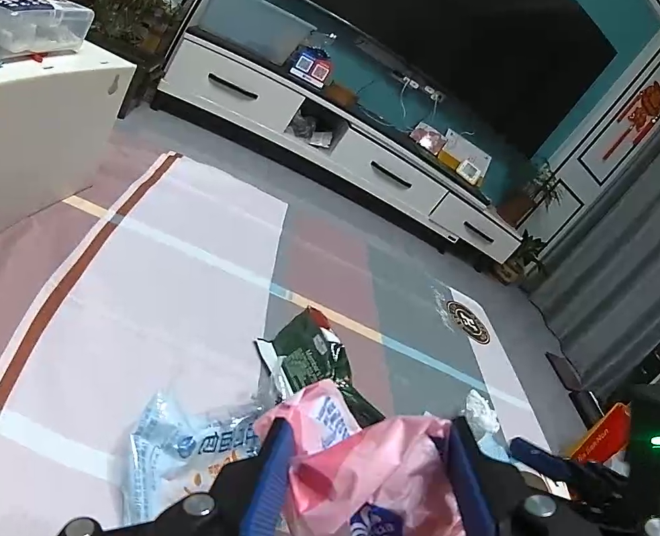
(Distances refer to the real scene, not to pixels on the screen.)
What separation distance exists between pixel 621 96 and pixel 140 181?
107.13 inches

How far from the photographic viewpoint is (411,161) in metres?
1.880

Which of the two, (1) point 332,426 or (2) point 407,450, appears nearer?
(2) point 407,450

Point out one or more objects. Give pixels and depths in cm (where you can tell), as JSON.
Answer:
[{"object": "green snack bag", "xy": [316, 356], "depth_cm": 27.5}, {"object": "TV stand", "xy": [350, 155], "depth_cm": 184.0}, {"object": "crumpled pink plastic bag", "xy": [376, 510], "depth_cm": 9.8}, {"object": "white cabinet", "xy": [7, 141]}, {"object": "clear blue-printed wrapper", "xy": [182, 450]}]

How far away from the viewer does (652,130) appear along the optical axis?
2.058 m

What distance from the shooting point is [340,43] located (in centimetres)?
179.2

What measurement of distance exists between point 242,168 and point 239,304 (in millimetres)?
1377

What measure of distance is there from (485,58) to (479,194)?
74.7 cm

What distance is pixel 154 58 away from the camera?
143.4 centimetres

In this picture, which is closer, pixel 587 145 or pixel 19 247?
pixel 19 247

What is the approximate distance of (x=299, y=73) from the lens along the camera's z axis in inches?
65.35

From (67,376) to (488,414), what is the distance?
0.323 m

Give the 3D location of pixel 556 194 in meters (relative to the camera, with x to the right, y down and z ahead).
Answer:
(1.445, -0.517, 2.361)

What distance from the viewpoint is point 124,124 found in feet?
4.538

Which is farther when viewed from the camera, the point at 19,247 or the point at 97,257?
the point at 97,257

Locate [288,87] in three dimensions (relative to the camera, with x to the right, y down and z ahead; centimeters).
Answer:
(-18.6, -76.7, 162.8)

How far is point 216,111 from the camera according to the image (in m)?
1.646

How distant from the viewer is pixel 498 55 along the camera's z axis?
180.9cm
